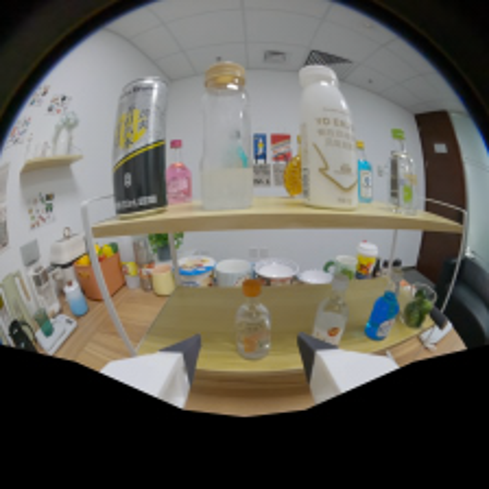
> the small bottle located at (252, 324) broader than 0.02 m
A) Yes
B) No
A
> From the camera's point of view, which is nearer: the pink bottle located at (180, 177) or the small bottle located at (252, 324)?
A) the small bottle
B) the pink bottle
A
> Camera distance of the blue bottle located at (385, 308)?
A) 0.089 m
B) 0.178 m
B
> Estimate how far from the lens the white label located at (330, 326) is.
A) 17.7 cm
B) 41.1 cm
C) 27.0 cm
A
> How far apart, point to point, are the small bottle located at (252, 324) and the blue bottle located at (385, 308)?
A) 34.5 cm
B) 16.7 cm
B
